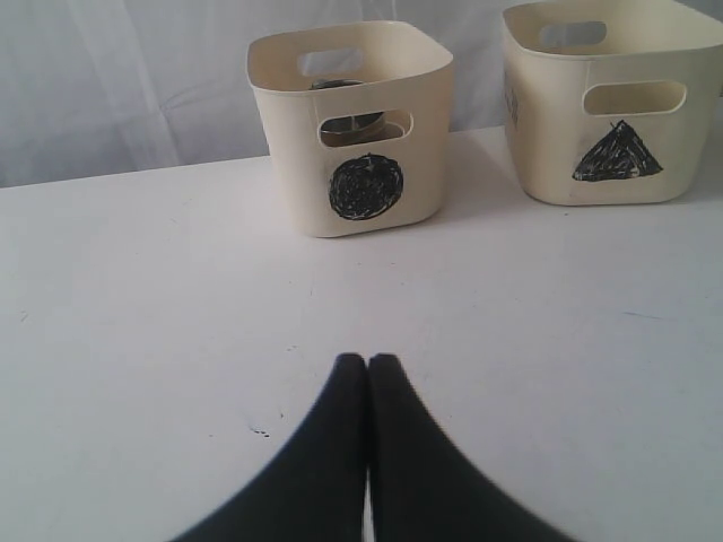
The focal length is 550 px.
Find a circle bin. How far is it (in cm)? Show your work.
Pixel: (359, 186)
Edge pixels: (267, 140), (449, 115)
Size in the image = √((449 - 267)² + (140 - 115)²) = 184 px
Actual size ≈ 15.8 cm
Distance = focal length × actual size / size in the image = 550 × 15.8 / 184 = 47.2 cm
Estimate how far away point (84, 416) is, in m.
0.362
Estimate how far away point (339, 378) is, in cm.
10.3
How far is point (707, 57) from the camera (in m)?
0.409
